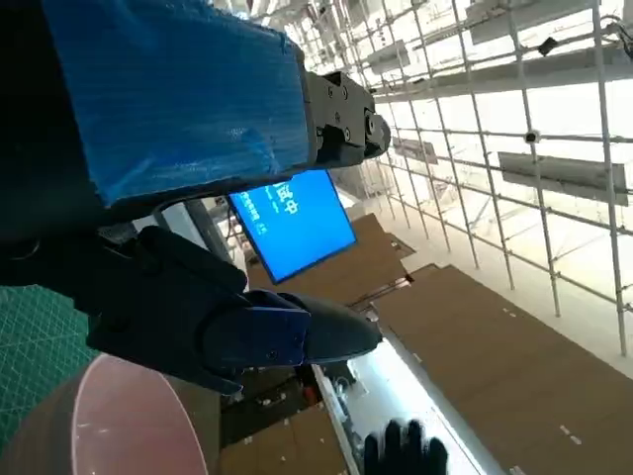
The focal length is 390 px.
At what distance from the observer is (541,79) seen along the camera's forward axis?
8.624ft

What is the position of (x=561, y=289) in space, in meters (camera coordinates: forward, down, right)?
(3.210, 0.413, 2.054)

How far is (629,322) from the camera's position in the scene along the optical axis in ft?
8.882

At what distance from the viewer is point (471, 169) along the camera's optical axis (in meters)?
3.899

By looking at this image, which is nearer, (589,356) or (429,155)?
(589,356)

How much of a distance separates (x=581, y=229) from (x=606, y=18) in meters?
1.444

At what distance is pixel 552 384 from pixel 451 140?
2.606 m

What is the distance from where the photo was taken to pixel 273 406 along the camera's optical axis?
8.794 feet

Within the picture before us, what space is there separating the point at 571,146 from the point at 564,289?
3.928ft

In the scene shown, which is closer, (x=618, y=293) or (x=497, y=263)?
(x=618, y=293)

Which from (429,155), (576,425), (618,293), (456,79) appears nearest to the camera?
(576,425)

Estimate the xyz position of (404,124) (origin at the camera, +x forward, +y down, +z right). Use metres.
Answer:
(4.733, -1.414, 1.084)

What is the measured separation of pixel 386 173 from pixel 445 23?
236.1cm

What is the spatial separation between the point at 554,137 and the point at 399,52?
198.1cm

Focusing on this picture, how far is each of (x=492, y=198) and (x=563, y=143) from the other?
41.17 inches

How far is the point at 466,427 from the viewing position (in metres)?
2.211

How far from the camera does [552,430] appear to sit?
199.1 centimetres

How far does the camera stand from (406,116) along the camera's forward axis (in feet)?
15.190

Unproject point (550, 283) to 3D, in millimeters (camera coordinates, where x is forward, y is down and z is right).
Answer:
(3278, 371, 2003)

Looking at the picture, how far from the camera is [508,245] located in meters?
3.724

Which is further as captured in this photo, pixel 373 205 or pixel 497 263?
pixel 373 205

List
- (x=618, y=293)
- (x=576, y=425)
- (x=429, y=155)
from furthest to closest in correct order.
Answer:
(x=429, y=155), (x=618, y=293), (x=576, y=425)

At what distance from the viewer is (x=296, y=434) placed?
2399mm
